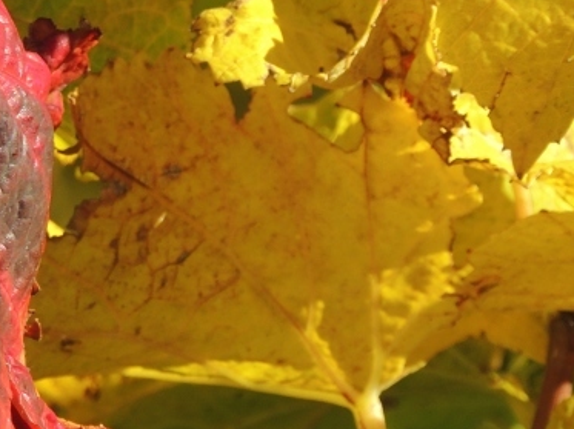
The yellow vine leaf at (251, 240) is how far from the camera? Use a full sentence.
Measured from the camera, the yellow vine leaf at (251, 240) is 36.2 cm away.
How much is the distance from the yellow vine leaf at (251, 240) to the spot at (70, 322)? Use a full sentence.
Going straight from the yellow vine leaf at (251, 240) to the spot at (70, 322) covers 3.0 cm.
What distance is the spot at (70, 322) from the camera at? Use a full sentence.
The distance between the lens and the spot at (70, 322) is 35.4 cm.
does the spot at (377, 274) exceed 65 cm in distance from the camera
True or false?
false
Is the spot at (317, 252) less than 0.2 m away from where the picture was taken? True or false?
false
